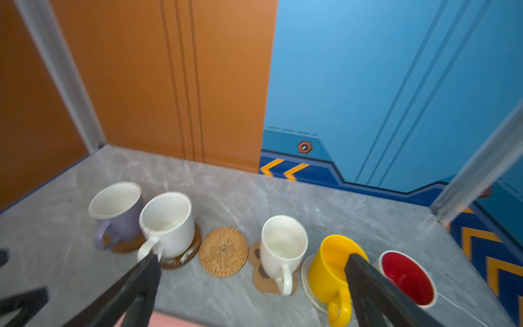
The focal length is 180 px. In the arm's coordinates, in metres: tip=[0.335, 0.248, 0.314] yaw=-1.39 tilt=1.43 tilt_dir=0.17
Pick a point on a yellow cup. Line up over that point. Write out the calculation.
Yellow cup: pixel (327, 278)
Where the gripper would land: below the image
Error right in the image: about 0.133 m
Error up in the image: about 0.089 m
Image right, in the arm's axes = (cos(yaw), sin(yaw)) = (cos(-1.39), sin(-1.39)) = (0.180, -0.984)
Image up, in the arm's axes = (-sin(yaw), cos(yaw)) = (0.984, 0.180)
Move = error right * image right + error up * image up = 0.133 * (0.180, -0.984) + 0.089 * (0.984, 0.180) = (0.112, -0.115) m
Goal = tip + move = (0.335, 0.248) + (0.112, -0.115) = (0.447, 0.133) m
Distance to move = sqrt(0.112^2 + (-0.115)^2) = 0.161 m
Lined up already (within 0.02 m)? 0.161 >= 0.02, so no
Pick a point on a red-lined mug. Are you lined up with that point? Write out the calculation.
Red-lined mug: pixel (396, 266)
Where the gripper would land: below the image
Error right in the image: about 0.291 m
Error up in the image: about 0.128 m
Image right, in the arm's axes = (cos(yaw), sin(yaw)) = (cos(-1.39), sin(-1.39)) = (0.180, -0.984)
Image up, in the arm's axes = (-sin(yaw), cos(yaw)) = (0.984, 0.180)
Move = error right * image right + error up * image up = 0.291 * (0.180, -0.984) + 0.128 * (0.984, 0.180) = (0.178, -0.263) m
Goal = tip + move = (0.335, 0.248) + (0.178, -0.263) = (0.513, -0.015) m
Distance to move = sqrt(0.178^2 + (-0.263)^2) = 0.318 m
Lined up (within 0.02 m)? 0.318 >= 0.02, so no
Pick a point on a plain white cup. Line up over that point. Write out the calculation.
Plain white cup: pixel (284, 243)
Where the gripper would land: below the image
Error right in the image: about 0.076 m
Error up in the image: about 0.162 m
Image right, in the arm's axes = (cos(yaw), sin(yaw)) = (cos(-1.39), sin(-1.39)) = (0.180, -0.984)
Image up, in the arm's axes = (-sin(yaw), cos(yaw)) = (0.984, 0.180)
Move = error right * image right + error up * image up = 0.076 * (0.180, -0.984) + 0.162 * (0.984, 0.180) = (0.173, -0.046) m
Goal = tip + move = (0.335, 0.248) + (0.173, -0.046) = (0.508, 0.202) m
Distance to move = sqrt(0.173^2 + (-0.046)^2) = 0.179 m
Lined up already (within 0.02 m)? 0.179 >= 0.02, so no
